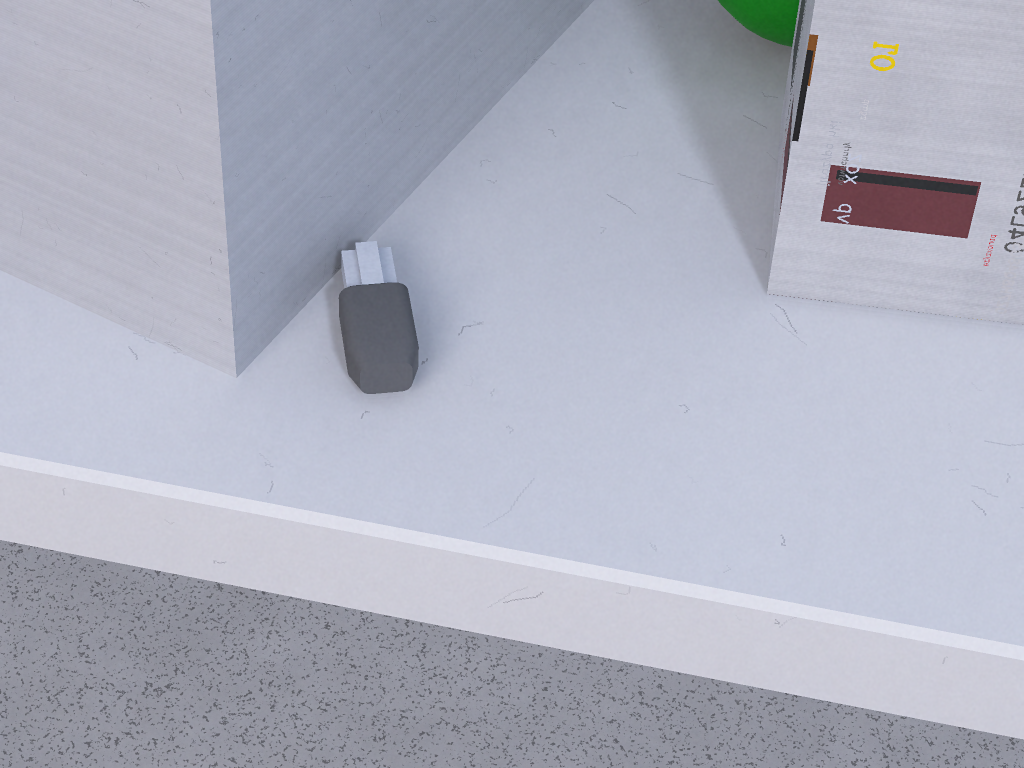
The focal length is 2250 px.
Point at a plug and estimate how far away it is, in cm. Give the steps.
Pixel: (376, 321)
Endpoints: (340, 323), (411, 312)
Span in pixels = √((411 − 340)² + (323 − 312)²) = 72 px
Physical span ≈ 1.6 cm
Depth = focal length × physical span ÷ span in pixels = 2250 × 1.6 ÷ 72 = 50.0 cm
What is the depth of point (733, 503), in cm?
48.7
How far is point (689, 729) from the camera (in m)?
1.318
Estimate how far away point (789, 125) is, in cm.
52.2
